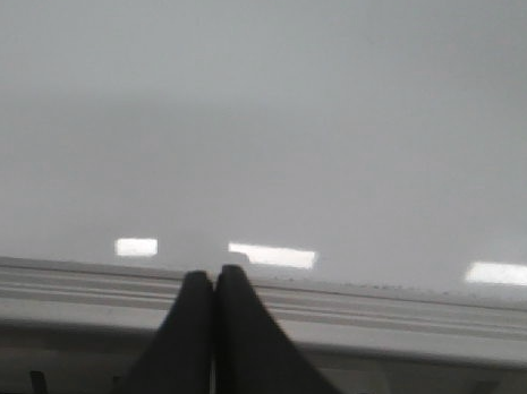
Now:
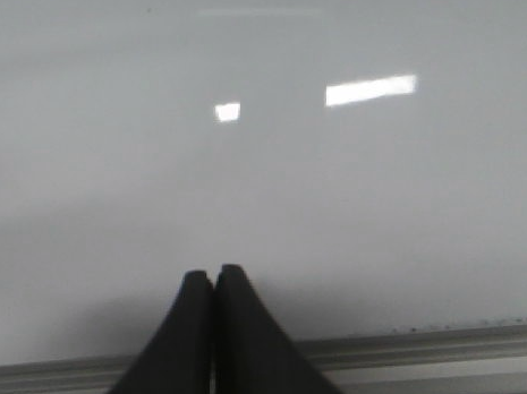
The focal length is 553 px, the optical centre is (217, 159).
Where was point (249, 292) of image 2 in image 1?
on the gripper
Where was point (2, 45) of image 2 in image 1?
out of view
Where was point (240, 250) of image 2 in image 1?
[159, 197]
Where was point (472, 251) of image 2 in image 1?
[348, 237]
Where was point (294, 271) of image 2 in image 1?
[200, 225]
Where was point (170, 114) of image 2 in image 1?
[131, 66]
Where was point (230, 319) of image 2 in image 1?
on the gripper
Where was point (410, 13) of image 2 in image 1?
[332, 37]
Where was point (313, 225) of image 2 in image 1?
[226, 188]
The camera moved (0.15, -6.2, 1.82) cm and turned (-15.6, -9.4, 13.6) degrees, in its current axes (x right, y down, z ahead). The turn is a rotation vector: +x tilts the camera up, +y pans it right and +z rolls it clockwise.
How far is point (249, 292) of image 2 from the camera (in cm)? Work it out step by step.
Match in image 1: it moves with the camera, so can't triangulate
Depth ~ 10.2 cm
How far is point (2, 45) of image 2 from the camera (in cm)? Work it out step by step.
Match in image 1: out of view, so can't triangulate
Depth ~ 15.2 cm
